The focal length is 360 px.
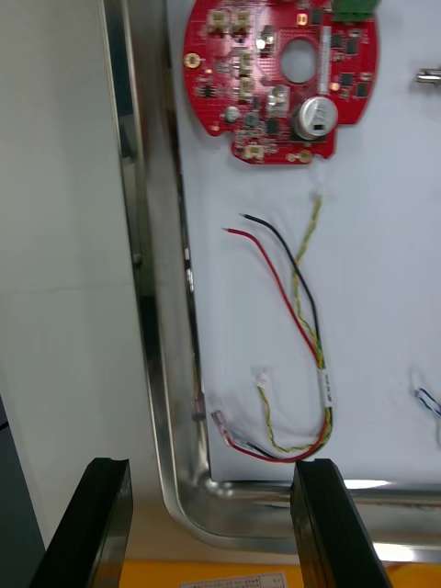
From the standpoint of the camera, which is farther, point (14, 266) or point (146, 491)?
point (146, 491)

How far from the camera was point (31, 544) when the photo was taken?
11.02 inches

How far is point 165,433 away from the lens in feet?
0.659

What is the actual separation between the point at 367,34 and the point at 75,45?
0.142m

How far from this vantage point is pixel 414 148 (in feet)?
0.575

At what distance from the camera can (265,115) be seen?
0.564ft

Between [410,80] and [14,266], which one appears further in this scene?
[14,266]

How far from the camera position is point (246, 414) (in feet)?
0.738

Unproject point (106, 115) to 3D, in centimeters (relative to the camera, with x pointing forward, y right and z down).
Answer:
(19.0, -5.6, -9.4)

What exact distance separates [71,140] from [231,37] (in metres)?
0.097

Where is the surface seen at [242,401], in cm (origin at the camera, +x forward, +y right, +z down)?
(22.3, 1.8, 6.6)

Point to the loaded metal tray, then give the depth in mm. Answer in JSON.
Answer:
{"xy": [152, 322], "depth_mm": 182}

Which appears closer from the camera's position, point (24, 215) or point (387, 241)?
point (387, 241)

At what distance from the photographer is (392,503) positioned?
0.726 ft

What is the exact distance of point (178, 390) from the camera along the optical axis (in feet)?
0.672

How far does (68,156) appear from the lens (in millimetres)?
198

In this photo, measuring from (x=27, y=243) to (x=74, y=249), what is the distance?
3.0 cm

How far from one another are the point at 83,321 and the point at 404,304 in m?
0.187
